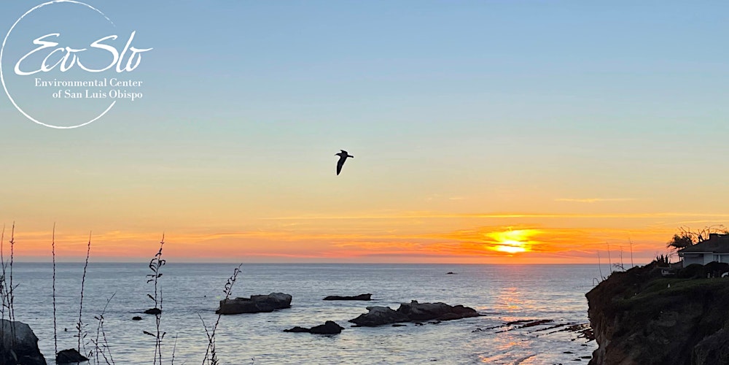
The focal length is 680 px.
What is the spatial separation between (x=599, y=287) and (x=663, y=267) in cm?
556

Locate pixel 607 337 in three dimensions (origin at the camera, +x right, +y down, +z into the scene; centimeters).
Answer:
(1332, 849, 3725)

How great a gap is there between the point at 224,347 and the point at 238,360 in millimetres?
9342

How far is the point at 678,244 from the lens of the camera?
229 feet

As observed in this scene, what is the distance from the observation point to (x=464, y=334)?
78562mm

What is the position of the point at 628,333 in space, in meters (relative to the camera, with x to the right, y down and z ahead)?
(13.30, 7.58, 34.22)

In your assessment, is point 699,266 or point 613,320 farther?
point 699,266

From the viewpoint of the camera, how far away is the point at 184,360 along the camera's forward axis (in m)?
60.5

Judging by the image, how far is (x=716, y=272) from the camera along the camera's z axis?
41.7 metres

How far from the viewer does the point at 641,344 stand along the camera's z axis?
3272 centimetres

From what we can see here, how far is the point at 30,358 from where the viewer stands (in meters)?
48.8

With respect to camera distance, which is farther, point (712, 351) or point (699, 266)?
point (699, 266)

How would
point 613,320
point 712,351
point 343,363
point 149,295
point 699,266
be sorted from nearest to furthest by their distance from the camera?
point 149,295, point 712,351, point 613,320, point 699,266, point 343,363

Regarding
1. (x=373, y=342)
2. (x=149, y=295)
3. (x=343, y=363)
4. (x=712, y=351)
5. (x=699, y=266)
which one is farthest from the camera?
(x=373, y=342)

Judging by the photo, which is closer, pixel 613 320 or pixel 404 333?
pixel 613 320

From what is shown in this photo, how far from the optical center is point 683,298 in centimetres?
3416

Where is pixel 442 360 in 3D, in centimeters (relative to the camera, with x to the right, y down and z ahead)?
(694, 1571, 6019)

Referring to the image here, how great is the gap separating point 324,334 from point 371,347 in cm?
1192

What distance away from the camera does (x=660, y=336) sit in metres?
32.6

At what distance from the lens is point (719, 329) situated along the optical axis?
98.3 ft

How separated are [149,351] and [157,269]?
63926mm

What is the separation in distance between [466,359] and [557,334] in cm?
2109

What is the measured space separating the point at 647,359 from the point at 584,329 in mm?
50175
